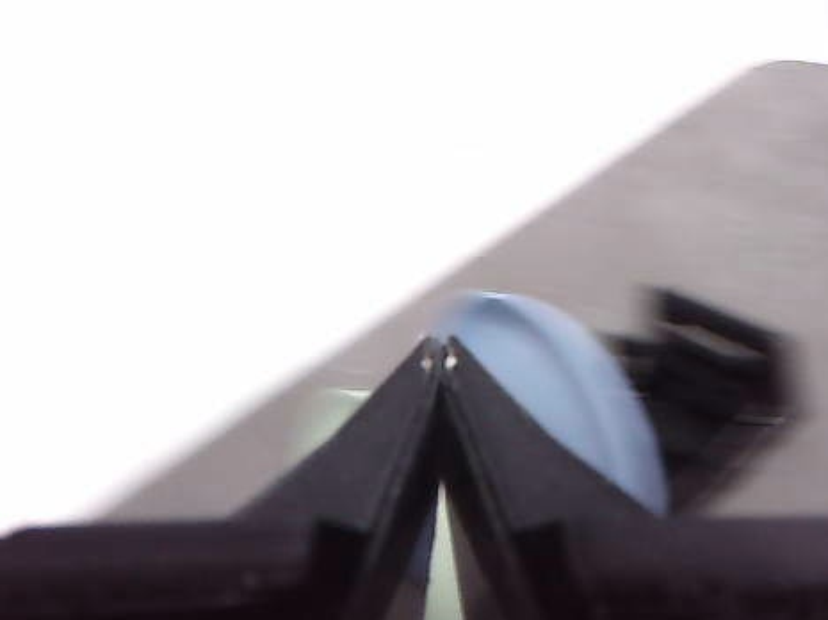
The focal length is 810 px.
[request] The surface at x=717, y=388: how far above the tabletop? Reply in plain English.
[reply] Relative to the tabletop, the height of the surface at x=717, y=388 is 4.4 cm.
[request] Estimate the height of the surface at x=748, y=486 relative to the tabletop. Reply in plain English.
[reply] Relative to the tabletop, the height of the surface at x=748, y=486 is 0.0 cm.
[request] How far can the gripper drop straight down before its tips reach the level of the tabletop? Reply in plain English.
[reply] The fingertips are 41.1 cm off the tabletop.
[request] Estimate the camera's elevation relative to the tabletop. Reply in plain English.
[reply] The lens's height over the tabletop is 49.4 cm.
